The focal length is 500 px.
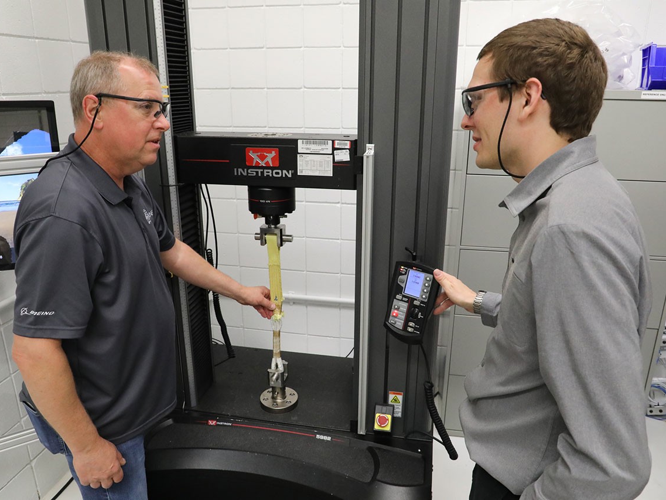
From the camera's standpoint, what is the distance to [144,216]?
1.34 metres

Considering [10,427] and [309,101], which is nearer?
[10,427]

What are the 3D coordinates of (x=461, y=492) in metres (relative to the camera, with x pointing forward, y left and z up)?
(2.08, -0.54, -1.01)

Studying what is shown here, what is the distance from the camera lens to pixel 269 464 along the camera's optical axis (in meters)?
1.55

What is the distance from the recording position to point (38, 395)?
1.10 m

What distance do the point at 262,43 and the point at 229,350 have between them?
1.43m

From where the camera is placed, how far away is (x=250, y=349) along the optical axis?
2.24 m

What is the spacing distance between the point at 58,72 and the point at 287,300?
4.86ft

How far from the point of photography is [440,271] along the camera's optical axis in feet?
4.74

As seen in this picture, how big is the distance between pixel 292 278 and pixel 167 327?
133 cm

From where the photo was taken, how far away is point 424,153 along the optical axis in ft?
4.83

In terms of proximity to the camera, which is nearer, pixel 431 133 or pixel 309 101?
pixel 431 133

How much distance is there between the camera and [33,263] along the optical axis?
1.06m

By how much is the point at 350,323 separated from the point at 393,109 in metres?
1.47

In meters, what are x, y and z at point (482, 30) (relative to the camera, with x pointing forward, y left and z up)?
(2.30, -0.70, 1.02)

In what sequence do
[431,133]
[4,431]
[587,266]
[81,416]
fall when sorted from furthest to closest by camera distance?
[4,431] → [431,133] → [81,416] → [587,266]

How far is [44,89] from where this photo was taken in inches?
73.4

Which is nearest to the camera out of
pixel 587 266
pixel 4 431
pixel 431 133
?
pixel 587 266

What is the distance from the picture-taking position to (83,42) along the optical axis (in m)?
2.09

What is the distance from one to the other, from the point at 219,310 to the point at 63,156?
3.03 ft

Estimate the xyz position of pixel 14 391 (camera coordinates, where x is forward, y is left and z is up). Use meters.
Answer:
(1.84, 1.18, -0.53)

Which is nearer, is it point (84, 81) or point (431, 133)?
point (84, 81)

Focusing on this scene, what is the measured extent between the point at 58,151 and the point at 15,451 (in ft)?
3.70
